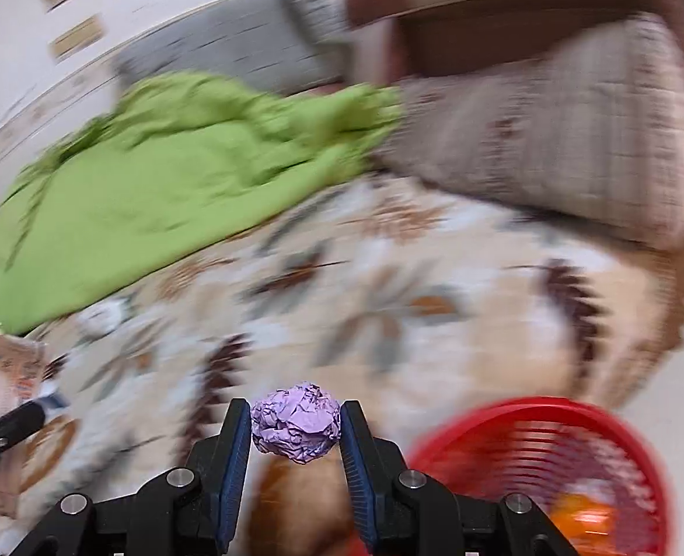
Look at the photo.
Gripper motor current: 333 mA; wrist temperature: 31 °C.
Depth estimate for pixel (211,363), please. 35.9 cm
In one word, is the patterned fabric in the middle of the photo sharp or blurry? Blurry
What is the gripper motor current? The gripper motor current is 333 mA.
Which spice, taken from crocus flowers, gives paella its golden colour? Saffron
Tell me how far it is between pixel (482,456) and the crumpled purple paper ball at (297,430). 19.4 cm
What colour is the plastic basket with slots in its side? Bright red
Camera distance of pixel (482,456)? 23.3 cm
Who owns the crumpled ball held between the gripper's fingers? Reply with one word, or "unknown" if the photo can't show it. Unknown
